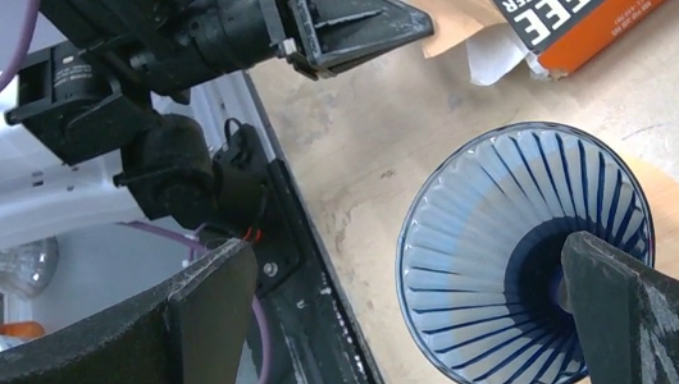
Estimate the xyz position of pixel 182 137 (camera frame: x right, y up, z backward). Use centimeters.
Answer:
(-13.4, 4.7, -49.9)

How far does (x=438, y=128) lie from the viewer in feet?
1.559

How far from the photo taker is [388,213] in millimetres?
489

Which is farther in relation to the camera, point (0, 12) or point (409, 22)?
point (0, 12)

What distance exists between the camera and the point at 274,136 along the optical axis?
24.62 inches

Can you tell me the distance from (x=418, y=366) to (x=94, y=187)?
298mm

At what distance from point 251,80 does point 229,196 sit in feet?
0.638

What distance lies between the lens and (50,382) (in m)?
0.070

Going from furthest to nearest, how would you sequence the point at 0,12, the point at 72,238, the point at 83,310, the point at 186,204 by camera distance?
1. the point at 72,238
2. the point at 83,310
3. the point at 0,12
4. the point at 186,204

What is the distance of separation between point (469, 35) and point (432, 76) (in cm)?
10.7

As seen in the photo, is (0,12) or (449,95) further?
(0,12)

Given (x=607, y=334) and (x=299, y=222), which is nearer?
(x=607, y=334)

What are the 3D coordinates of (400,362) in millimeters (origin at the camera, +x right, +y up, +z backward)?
(49, -136, -442)

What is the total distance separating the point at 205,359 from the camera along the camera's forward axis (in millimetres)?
114

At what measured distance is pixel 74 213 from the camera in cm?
48.4

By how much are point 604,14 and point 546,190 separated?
0.202 meters

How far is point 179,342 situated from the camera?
0.103 metres

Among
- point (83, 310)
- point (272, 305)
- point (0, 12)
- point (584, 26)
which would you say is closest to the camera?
point (584, 26)

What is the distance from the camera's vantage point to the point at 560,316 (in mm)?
235

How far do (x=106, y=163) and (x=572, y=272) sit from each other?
0.422 m

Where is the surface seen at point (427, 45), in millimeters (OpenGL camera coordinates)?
(62, 102, -382)

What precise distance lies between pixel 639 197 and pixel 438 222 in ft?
0.259

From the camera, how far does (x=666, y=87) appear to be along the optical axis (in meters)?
0.353
